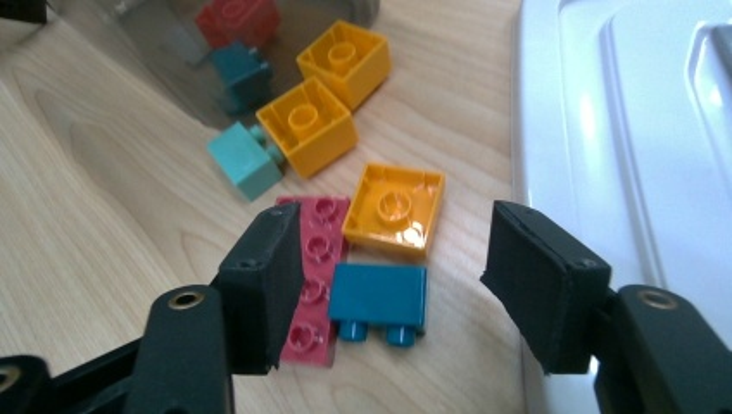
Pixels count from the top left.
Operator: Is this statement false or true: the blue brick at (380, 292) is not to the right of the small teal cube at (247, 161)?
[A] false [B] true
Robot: [A]
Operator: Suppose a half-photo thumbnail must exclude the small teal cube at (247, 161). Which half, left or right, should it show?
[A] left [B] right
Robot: [B]
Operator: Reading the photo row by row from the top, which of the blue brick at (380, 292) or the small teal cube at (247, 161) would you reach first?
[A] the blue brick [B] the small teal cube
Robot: [B]
